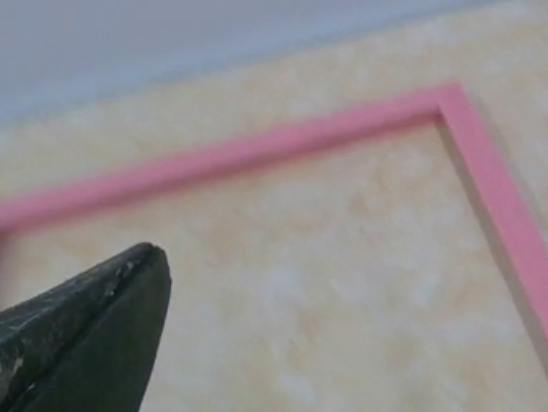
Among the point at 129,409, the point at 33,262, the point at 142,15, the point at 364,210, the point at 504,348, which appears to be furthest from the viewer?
the point at 142,15

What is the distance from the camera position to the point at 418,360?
361mm

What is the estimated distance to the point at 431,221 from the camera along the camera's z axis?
417 millimetres

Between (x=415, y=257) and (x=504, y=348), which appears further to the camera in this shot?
(x=415, y=257)

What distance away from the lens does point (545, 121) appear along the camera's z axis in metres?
0.447

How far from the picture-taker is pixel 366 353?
372mm

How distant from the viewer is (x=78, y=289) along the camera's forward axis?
119mm

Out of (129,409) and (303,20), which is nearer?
(129,409)

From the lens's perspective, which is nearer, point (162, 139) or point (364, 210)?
point (364, 210)

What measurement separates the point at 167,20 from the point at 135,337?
1.547ft

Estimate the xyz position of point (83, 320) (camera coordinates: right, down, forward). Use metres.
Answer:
(-0.028, 0.017, 0.115)

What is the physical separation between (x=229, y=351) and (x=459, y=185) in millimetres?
168

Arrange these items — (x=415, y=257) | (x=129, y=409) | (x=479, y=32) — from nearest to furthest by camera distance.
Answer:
(x=129, y=409)
(x=415, y=257)
(x=479, y=32)

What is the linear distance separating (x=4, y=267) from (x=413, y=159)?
0.268 meters

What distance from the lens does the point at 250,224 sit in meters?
0.454

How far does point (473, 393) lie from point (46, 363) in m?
0.277

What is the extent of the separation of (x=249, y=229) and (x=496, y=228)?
15.2 centimetres

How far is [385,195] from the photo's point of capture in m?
0.441

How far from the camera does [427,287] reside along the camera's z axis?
388 mm

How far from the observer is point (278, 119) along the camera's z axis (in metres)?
0.519

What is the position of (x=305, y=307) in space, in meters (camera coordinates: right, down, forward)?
(0.019, 0.056, 0.401)

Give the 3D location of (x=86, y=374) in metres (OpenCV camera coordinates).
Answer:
(-0.028, 0.025, 0.116)

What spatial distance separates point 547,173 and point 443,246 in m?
0.083
